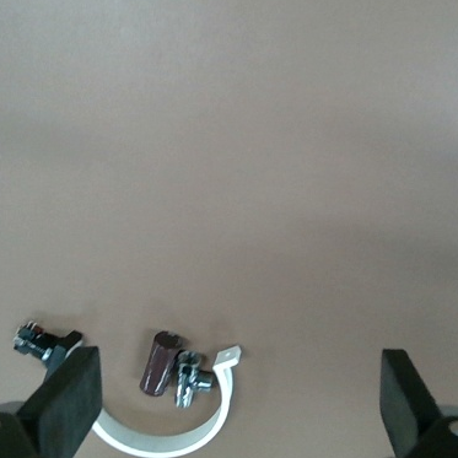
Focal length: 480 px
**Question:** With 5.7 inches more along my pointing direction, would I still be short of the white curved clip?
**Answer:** yes

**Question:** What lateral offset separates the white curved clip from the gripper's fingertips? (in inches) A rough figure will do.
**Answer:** left 5 inches

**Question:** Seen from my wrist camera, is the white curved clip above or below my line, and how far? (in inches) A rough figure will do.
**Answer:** down 9 inches

